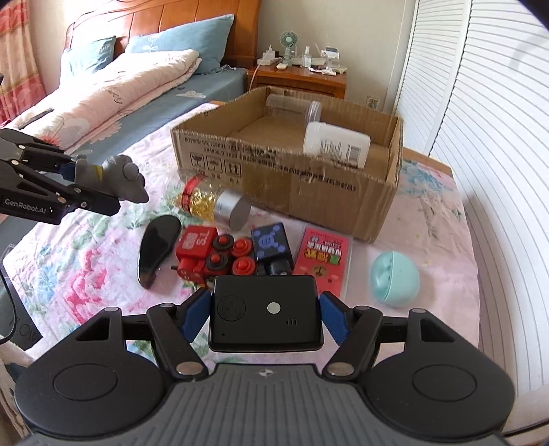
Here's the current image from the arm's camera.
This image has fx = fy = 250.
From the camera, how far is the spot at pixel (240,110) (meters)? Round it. About 0.38 m.
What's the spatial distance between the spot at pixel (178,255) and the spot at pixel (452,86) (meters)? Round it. About 0.82 m.
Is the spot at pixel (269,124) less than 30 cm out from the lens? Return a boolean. False
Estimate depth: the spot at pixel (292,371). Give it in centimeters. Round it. About 6 cm.
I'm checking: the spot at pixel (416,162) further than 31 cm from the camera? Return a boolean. True
